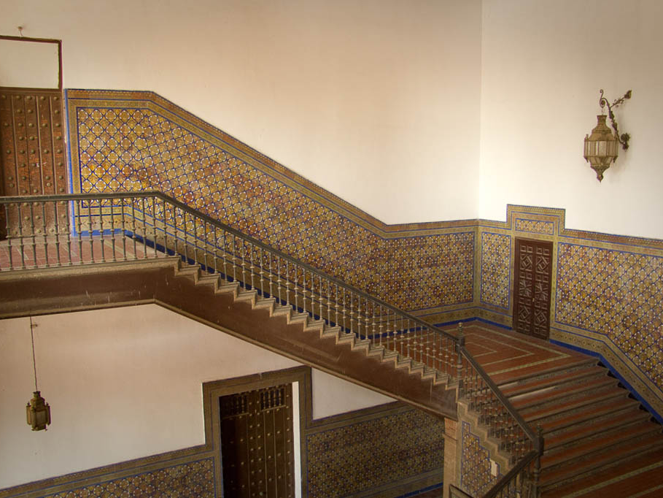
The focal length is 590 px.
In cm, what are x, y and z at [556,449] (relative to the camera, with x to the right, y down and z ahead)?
(221, 197, 582)

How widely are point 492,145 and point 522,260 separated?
5.40 feet

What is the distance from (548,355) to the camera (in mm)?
7082

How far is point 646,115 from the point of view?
620 centimetres

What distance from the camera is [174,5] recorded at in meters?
6.01

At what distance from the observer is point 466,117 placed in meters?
8.16

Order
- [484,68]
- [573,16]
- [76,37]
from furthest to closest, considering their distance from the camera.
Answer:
[484,68], [573,16], [76,37]

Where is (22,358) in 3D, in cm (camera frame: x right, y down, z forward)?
(-288, 102, 554)

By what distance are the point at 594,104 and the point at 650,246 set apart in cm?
173

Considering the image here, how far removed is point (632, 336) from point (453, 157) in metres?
3.18

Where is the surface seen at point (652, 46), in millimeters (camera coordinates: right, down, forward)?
(3283, -2071, 6060)

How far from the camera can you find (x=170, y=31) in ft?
19.8

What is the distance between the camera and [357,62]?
23.5 ft

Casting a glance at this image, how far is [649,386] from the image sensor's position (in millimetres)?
6349

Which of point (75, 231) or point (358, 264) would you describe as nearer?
point (75, 231)

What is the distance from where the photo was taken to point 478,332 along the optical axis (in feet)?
26.3

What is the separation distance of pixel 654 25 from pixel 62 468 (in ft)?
24.1

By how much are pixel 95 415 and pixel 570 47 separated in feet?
21.6

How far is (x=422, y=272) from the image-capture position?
25.9 feet

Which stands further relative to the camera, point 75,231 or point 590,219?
point 590,219

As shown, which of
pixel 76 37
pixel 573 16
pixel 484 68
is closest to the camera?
pixel 76 37

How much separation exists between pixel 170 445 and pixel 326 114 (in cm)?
407

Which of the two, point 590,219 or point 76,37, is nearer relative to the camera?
point 76,37
